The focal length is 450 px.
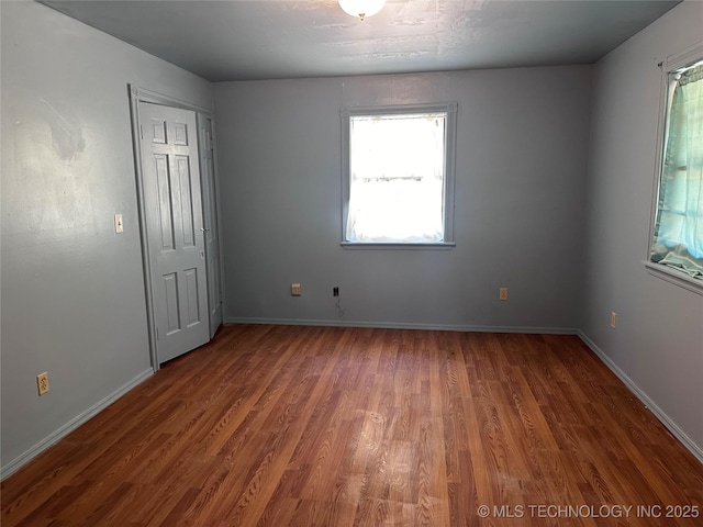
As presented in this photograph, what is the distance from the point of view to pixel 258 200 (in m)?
4.72

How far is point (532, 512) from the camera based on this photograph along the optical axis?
2.03m

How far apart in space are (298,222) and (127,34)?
2.20 meters

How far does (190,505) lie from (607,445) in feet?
7.32

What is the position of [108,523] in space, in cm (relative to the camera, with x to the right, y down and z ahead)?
(-108, 115, 200)

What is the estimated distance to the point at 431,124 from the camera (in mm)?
4367

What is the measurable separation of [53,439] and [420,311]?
10.5ft

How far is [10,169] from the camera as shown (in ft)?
7.65

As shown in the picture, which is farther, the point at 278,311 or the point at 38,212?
the point at 278,311

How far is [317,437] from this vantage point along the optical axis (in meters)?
2.67

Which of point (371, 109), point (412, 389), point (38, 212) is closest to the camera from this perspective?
point (38, 212)

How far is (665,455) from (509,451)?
0.82m

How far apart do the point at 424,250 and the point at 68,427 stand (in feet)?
10.6

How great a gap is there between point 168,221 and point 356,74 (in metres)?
2.21

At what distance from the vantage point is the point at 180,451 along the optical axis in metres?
2.54

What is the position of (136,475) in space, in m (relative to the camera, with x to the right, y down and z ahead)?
(-1.11, 1.09, 2.33)

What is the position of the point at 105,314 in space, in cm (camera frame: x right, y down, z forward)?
(-168, 35, 309)

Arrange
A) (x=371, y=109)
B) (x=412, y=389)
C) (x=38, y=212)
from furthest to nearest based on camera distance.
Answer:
(x=371, y=109) → (x=412, y=389) → (x=38, y=212)

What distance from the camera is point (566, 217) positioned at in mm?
4289

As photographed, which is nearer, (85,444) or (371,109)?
(85,444)

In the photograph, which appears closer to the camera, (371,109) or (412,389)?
(412,389)

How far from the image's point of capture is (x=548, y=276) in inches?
173

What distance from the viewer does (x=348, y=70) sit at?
4.18 m
